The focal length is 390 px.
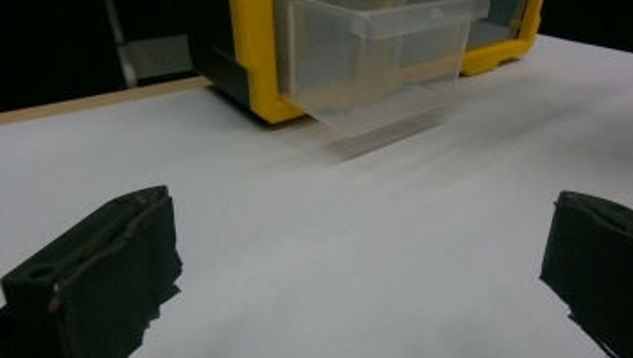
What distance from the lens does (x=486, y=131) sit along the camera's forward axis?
1.069 feet

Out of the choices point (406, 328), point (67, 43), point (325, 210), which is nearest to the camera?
point (406, 328)

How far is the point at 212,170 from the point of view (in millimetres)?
273

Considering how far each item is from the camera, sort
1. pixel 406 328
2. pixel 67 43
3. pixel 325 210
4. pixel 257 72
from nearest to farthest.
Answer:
pixel 406 328, pixel 325 210, pixel 257 72, pixel 67 43

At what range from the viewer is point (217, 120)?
1.123 ft

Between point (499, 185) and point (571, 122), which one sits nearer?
point (499, 185)

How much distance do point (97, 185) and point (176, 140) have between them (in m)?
0.072

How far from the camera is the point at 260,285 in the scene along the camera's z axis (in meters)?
0.184

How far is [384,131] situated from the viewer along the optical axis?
1.063 ft

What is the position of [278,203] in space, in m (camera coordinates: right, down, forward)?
(-0.023, 0.015, 0.240)

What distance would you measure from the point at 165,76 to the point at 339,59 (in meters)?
1.544

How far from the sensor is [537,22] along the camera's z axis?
0.485m

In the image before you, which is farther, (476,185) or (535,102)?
(535,102)

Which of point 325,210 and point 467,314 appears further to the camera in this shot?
point 325,210

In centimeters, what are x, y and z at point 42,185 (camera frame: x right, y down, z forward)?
(-18.1, 0.4, 25.8)

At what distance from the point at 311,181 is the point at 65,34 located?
1.476 metres

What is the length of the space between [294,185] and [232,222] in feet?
0.171

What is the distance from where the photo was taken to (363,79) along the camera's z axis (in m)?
0.245

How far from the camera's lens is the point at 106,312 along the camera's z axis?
0.065 meters

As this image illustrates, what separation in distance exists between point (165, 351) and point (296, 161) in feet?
0.520

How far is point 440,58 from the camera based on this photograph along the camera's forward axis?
0.282 meters

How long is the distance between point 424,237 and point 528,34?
404mm

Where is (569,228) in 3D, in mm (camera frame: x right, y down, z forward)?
(54, 11, 81)
